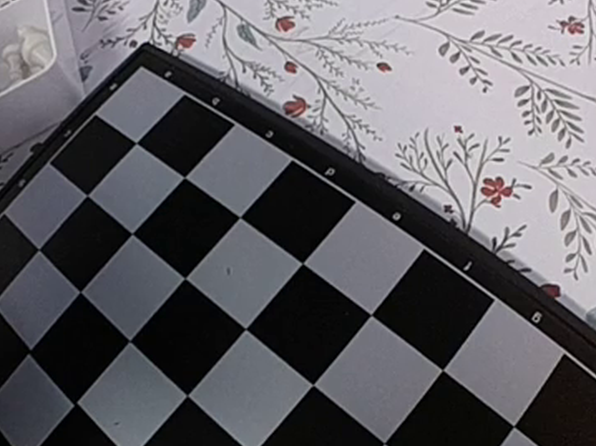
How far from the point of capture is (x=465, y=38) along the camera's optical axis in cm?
26.4

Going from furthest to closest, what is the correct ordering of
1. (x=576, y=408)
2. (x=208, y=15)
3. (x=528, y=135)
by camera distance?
(x=208, y=15) > (x=528, y=135) > (x=576, y=408)

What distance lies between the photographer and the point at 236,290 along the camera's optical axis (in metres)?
0.205

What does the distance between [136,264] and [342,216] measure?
0.268ft

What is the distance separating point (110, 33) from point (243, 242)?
16.8 cm

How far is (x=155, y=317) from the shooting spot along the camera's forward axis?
0.204 m

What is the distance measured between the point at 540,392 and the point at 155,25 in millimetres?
261

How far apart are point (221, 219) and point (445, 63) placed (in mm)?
132

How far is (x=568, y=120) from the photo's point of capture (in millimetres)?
238

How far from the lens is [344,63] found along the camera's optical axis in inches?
10.45

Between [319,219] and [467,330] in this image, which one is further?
[319,219]

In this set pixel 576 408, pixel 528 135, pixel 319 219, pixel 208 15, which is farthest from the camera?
pixel 208 15

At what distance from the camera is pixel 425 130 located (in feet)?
0.800

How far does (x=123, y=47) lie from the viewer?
0.293m

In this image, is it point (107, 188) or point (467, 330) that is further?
point (107, 188)

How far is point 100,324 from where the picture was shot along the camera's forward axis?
8.10 inches

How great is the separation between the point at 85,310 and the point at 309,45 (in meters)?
0.165

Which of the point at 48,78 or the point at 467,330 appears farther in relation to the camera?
the point at 48,78

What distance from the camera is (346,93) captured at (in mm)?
258

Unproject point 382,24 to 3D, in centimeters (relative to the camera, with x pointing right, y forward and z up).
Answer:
(4.4, 27.4, 10.1)

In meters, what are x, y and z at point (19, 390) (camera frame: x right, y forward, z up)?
(-0.110, 0.198, -0.065)

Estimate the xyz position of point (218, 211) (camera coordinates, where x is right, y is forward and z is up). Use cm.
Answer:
(-3.1, 22.0, 0.5)

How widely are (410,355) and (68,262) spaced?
0.459ft
